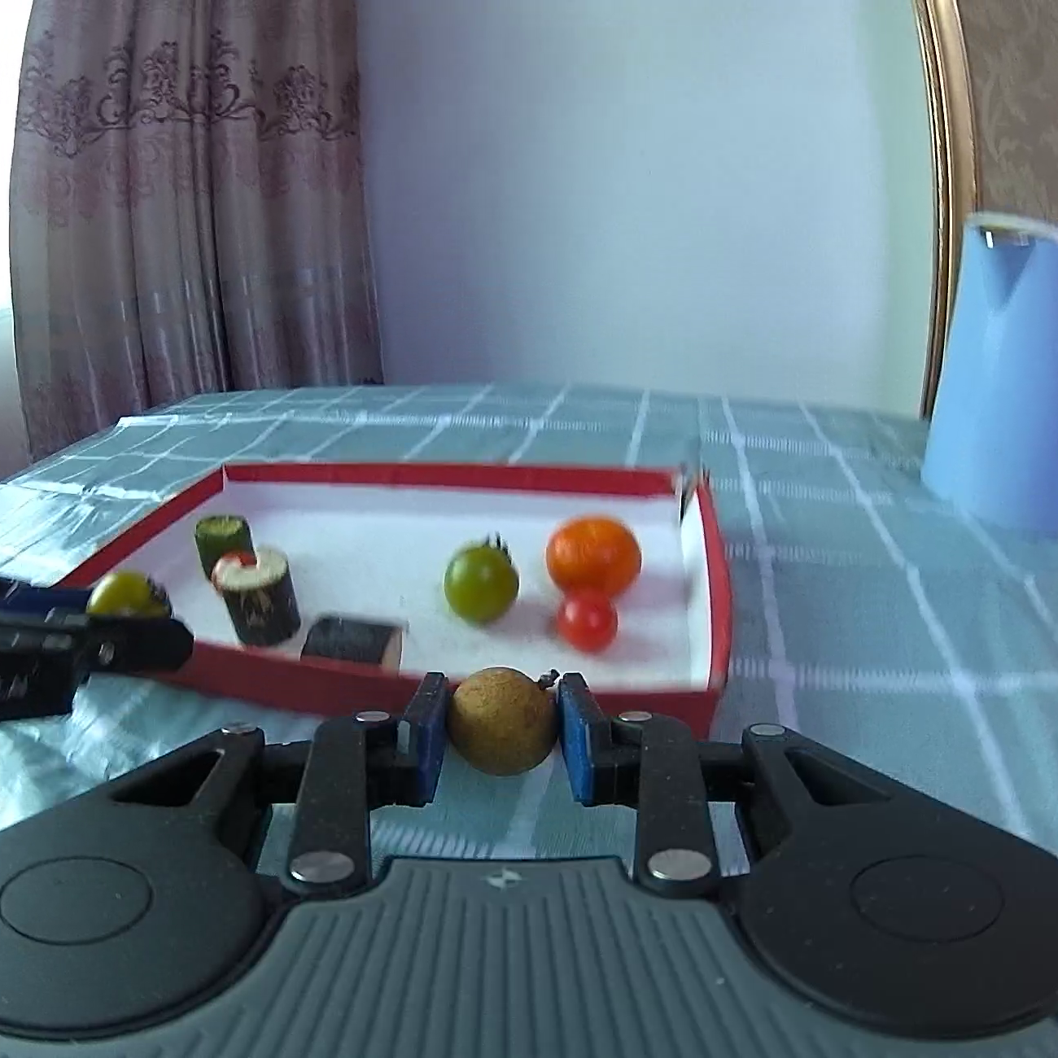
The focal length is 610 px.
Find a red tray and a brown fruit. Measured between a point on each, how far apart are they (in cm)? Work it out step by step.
Red tray: pixel (719, 644), depth ≈ 21.0 cm
Brown fruit: pixel (503, 721), depth ≈ 12.6 cm
Gap in the image plane ≈ 7.9 cm
Depth gap = 21.0 − 12.6 = 8.4 cm
Total distance = √(gap in the image plane² + depth gap²) = √(7.9² + 8.4²) = 11.5 cm
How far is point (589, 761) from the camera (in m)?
0.095
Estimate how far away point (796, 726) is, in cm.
20.5
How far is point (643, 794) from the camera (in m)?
0.072
